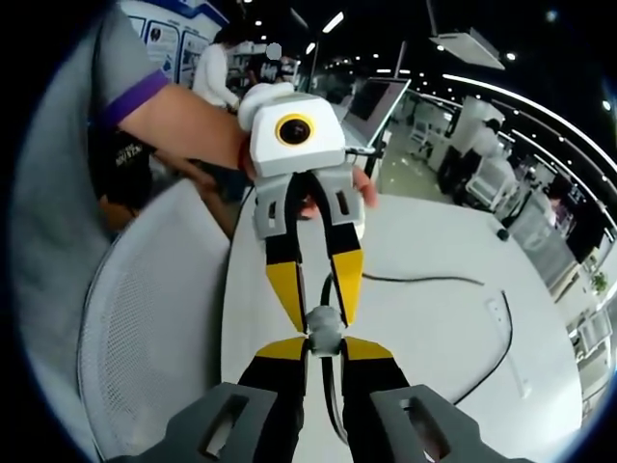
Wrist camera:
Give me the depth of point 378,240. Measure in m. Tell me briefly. About 0.472 m from the camera.
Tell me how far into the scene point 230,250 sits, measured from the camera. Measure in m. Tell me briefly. 0.392 m, roughly.
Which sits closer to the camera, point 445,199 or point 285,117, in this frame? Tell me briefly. Point 285,117, by the look of it.
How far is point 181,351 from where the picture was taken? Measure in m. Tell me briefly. The depth is 0.202 m.
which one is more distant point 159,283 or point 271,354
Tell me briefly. The more distant is point 159,283.
